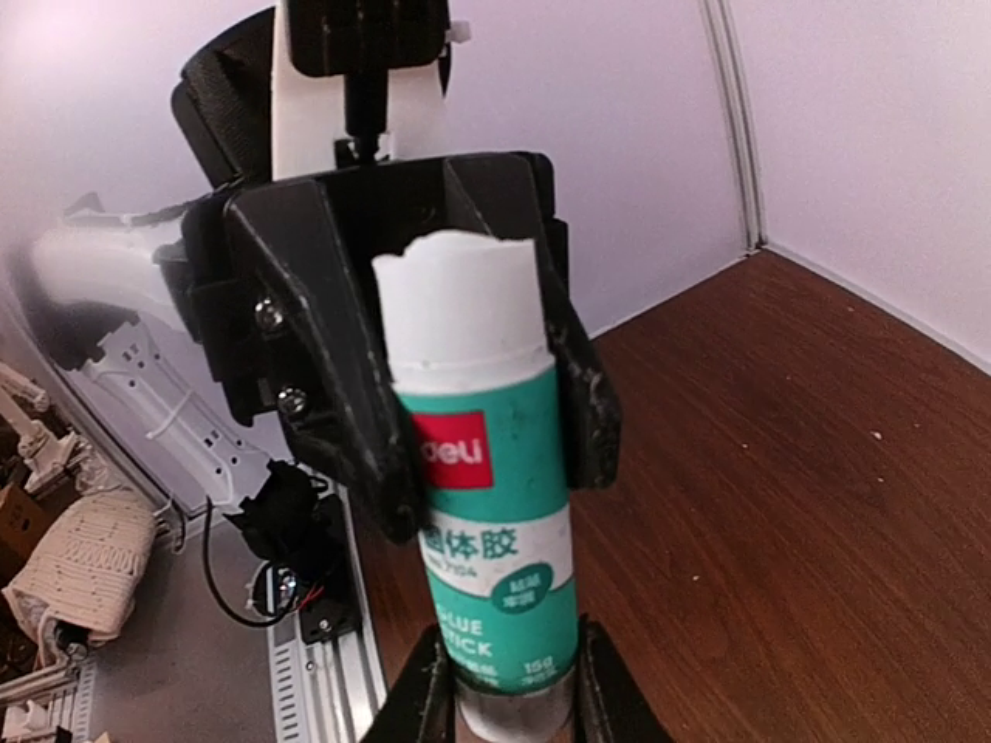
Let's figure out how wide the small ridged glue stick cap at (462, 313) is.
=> 0.020 m
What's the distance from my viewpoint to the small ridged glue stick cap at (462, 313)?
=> 0.060 m
